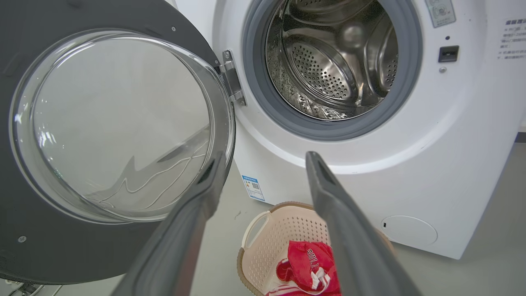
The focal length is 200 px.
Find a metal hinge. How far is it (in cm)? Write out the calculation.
Pixel: (227, 68)
Edges: (222, 55), (236, 100)
Size in pixels = √((236 - 222)² + (100 - 55)²) = 47 px
True size ≈ 11.4 cm
Distance = focal length × true size / size in pixels = 200 × 11.4 / 47 = 48.5 cm
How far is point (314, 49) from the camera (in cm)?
75.4
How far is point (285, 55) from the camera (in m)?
0.82
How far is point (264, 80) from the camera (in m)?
0.52
